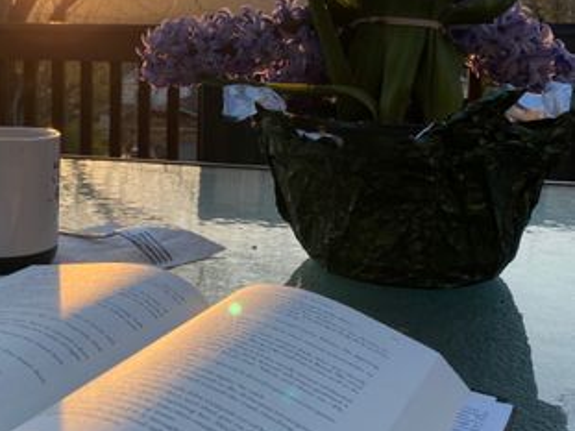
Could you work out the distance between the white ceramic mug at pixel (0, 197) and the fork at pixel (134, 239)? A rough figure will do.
12 centimeters
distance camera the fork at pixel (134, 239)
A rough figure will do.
93 centimeters
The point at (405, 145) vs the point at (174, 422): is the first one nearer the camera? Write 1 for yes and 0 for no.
0
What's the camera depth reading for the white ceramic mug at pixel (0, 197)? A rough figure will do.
85 centimeters
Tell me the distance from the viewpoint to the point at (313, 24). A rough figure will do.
88 centimeters
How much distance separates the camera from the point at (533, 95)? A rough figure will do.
85 centimeters
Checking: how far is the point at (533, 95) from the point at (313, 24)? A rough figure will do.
15 centimeters
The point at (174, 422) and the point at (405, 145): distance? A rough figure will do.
30 centimeters
